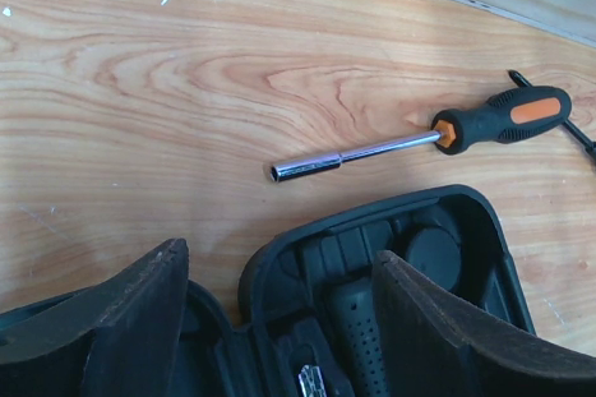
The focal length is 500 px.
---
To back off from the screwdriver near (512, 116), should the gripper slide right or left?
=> Left.
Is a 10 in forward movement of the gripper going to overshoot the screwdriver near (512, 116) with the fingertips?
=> Yes.
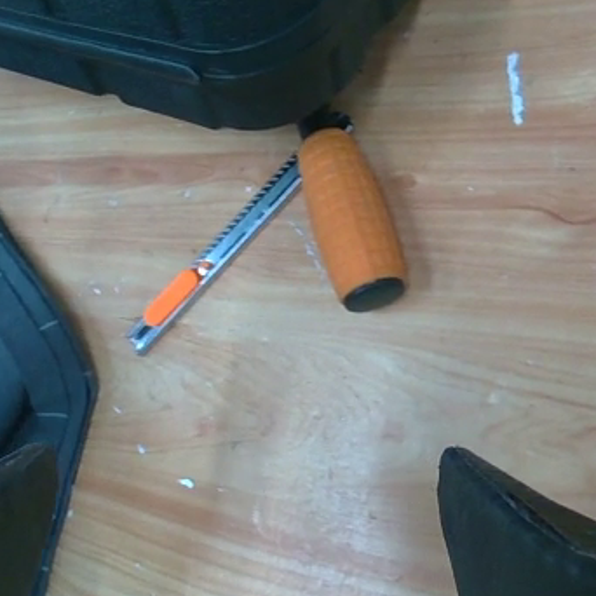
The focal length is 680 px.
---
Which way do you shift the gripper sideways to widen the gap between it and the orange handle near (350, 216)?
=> Left.
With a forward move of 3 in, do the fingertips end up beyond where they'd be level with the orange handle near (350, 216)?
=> No.
